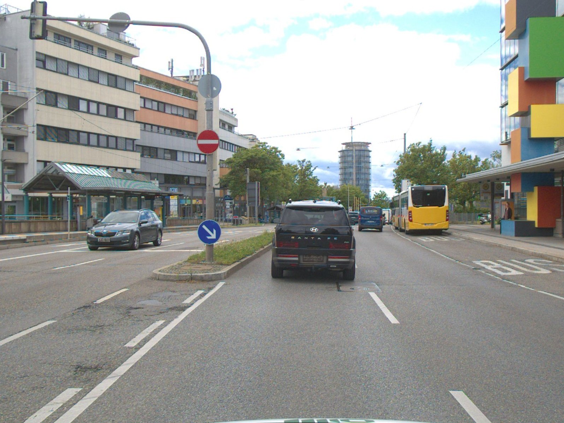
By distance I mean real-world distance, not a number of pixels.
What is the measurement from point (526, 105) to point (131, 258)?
71.8ft

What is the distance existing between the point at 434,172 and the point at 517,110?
2378cm

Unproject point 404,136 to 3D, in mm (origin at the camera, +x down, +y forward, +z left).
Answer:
(-9091, 71740, -15582)

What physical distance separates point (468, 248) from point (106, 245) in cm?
1418

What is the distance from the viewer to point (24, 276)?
1328 centimetres

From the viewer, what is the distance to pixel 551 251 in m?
18.8

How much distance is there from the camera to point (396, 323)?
7893 mm

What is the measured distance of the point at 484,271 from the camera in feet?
50.3

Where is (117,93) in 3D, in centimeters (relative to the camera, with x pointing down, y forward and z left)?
(-1461, 7495, 2150)

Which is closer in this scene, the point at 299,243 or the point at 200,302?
the point at 200,302

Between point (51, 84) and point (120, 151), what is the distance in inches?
499

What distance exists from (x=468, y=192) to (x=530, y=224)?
117ft

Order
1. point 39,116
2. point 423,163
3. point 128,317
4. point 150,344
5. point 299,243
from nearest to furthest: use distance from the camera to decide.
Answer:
point 150,344
point 128,317
point 299,243
point 423,163
point 39,116

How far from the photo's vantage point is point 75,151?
6872cm

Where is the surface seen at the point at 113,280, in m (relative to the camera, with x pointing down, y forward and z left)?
(1.41, 12.32, 3.60)

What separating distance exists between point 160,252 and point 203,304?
35.4ft

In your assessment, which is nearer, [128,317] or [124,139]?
[128,317]

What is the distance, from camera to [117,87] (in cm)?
7515

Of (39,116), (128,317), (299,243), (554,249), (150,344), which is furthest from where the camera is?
(39,116)

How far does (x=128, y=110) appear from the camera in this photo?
3044 inches

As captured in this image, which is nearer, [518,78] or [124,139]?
[518,78]

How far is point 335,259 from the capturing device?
1159 centimetres

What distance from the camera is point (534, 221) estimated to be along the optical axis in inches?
1151
